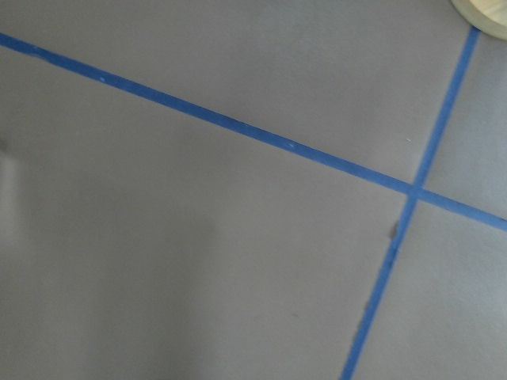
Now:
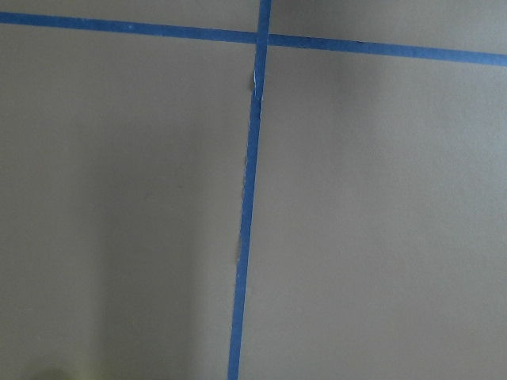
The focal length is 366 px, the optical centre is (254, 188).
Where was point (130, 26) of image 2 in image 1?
[291, 144]
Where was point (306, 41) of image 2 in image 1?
[455, 205]
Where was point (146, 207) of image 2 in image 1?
[256, 327]
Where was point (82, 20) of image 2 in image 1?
[245, 124]
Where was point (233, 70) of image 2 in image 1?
[379, 214]
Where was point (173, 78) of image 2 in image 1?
[318, 206]
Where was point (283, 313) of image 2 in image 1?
out of view
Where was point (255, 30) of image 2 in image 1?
[410, 182]
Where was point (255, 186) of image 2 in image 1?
[369, 333]
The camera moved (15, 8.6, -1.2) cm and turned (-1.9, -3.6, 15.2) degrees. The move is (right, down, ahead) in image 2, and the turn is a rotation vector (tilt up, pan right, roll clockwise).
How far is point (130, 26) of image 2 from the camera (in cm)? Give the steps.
In image 1: (291, 144)
Lens distortion: small
Corrected for the turn = (291, 144) rotated by (1.9, 3.6, -15.2) degrees = (300, 120)
Shift in x = 300 − 130 = 170 px
Pixels from centre = 300 − 254 = 46 px
Depth = (focal length × move right − pixels from centre × move ahead) / shift = (366 × 15 − 46 × (-1.2)) / 170 = (5490 − (-55.2)) / 170 = 5545.2 / 170 = 32.6 cm
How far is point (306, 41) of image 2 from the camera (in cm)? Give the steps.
In image 1: (455, 205)
Lens distortion: small
Corrected for the turn = (455, 205) rotated by (1.9, 3.6, -15.2) degrees = (482, 135)
Shift in x = 482 − 306 = 176 px
Pixels from centre = 482 − 254 = 228 px
Depth = (focal length × move right − pixels from centre × move ahead) / shift = (366 × 15 − 228 × (-1.2)) / 176 = (5490 − (-273.6)) / 176 = 5763.6 / 176 = 32.7 cm
